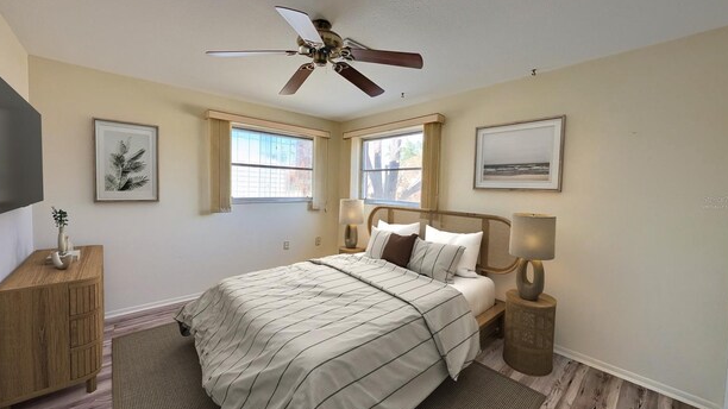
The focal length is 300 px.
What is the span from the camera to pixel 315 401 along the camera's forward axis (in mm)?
1272

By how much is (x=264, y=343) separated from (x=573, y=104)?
9.52 ft

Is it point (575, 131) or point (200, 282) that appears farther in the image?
point (200, 282)

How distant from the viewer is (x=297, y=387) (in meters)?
1.32

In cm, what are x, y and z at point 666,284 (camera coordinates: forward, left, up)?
(209, -211, -56)

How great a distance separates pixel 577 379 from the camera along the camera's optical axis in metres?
2.20

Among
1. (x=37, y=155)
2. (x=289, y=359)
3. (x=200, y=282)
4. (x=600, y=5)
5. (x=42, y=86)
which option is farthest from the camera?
(x=200, y=282)

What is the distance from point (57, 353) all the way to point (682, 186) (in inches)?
164

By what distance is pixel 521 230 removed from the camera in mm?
2251

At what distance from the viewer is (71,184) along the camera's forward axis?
2687 mm

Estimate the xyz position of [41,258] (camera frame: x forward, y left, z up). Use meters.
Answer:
(2.27, 2.49, -0.42)

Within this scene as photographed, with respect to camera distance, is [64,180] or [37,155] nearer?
[37,155]

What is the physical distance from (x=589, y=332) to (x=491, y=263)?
878 mm

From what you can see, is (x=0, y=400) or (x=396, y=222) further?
(x=396, y=222)

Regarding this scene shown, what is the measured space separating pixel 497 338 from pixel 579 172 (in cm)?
161

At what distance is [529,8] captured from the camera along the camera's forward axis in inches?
68.4

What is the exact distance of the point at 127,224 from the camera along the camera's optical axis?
2983 mm

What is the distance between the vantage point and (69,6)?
1.79 metres

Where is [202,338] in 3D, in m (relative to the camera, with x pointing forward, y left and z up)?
(2.06, 1.12, -0.93)

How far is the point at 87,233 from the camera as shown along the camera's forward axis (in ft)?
9.12

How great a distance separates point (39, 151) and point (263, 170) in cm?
210

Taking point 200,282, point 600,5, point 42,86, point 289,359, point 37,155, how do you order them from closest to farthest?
point 289,359
point 600,5
point 37,155
point 42,86
point 200,282

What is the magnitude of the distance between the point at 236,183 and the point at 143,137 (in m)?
1.06
